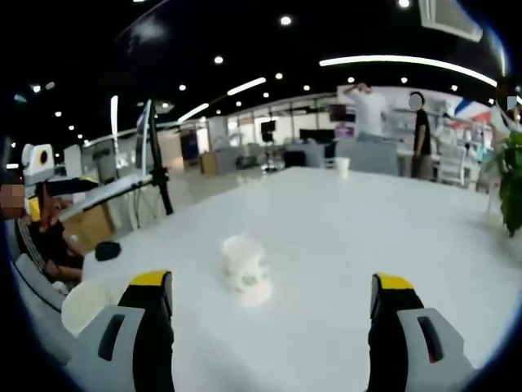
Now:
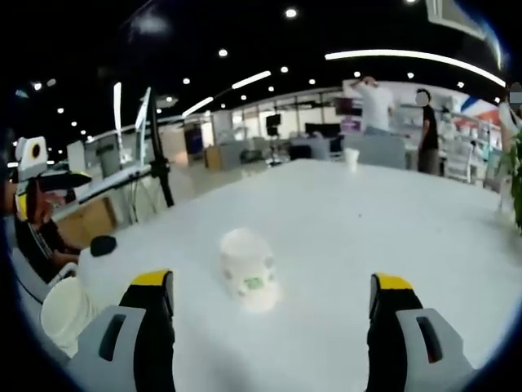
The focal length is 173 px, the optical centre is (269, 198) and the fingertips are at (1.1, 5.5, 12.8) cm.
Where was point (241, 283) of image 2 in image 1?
[240, 286]
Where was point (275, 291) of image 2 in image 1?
[272, 293]
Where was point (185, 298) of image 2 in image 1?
[185, 299]
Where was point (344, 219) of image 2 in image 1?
[334, 226]
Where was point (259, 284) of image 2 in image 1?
[258, 288]
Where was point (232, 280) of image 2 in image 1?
[232, 282]
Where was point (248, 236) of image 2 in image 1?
[245, 242]
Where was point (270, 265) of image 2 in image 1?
[266, 268]
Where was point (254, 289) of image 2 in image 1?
[252, 292]
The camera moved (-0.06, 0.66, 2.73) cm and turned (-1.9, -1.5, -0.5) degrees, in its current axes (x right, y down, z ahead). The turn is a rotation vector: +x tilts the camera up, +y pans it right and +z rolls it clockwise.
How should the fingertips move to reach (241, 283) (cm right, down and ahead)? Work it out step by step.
Same point in image 1: (240, 286)
Lens distortion: small
Without the rotation = (240, 286) rotated by (1.9, 1.5, 0.5) degrees = (244, 278)
Disparity in y = 278 - 283 = -5 px, too small to triangulate
Depth by eye ~ 16.1 cm
Right of the camera ~ -2.9 cm
Down from the camera ~ 8.8 cm
Offset = (right, down, depth) - fingertips = (-2.9, 8.8, 16.1) - (1.1, 5.5, 12.8) = (-4.0, 3.3, 3.3) cm
If I closed now, would that point be between the fingertips? no
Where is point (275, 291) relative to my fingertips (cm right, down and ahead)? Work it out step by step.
Same point in image 1: (272, 293)
Lens distortion: too large to triangulate
Depth by eye ~ 18.3 cm
Right of the camera ~ 0.7 cm
Down from the camera ~ 10.9 cm
Offset = (right, down, depth) - fingertips = (0.7, 10.9, 18.3) - (1.1, 5.5, 12.8) = (-0.4, 5.4, 5.5) cm
If I closed now, would that point be between the fingertips? no
